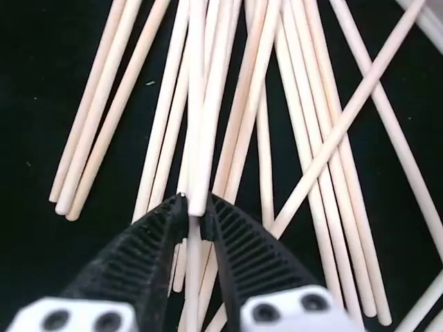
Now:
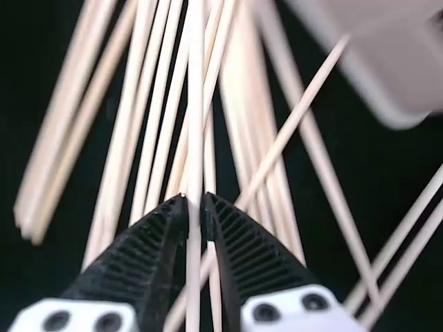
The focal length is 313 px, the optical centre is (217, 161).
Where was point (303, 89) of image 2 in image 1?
[371, 56]
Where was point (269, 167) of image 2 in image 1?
[332, 149]
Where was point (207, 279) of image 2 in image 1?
hidden
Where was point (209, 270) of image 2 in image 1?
hidden
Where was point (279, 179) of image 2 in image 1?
[344, 160]
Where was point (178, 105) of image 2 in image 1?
[225, 80]
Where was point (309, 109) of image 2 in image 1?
[378, 80]
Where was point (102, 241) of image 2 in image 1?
hidden
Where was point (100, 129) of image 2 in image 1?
[139, 111]
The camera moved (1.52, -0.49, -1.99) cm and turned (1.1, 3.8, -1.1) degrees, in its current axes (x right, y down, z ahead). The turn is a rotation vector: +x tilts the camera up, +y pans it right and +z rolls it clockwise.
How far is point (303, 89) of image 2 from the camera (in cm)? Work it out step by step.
Same point in image 1: (371, 56)
Lens distortion: small
With the camera's turn undone = (371, 56) rotated by (-1.1, -3.8, 1.1) degrees = (347, 68)
Disparity in x = 347 - 303 = 44 px
Pixels from centre = 347 - 217 = 130 px
Depth = (focal length * move right - pixels from centre * move ahead) / disparity = (313 * 1.52 - 130 * (-1.99)) / 44 = (475.76 - (-258.7)) / 44 = 734.46 / 44 = 16.7 cm
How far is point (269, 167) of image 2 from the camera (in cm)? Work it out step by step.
Same point in image 1: (332, 149)
Lens distortion: small
With the camera's turn undone = (332, 149) rotated by (-1.1, -3.8, 1.1) degrees = (309, 157)
Disparity in x = 309 - 269 = 40 px
Pixels from centre = 309 - 217 = 92 px
Depth = (focal length * move right - pixels from centre * move ahead) / disparity = (313 * 1.52 - 92 * (-1.99)) / 40 = (475.76 - (-183.08)) / 40 = 658.84 / 40 = 16.5 cm
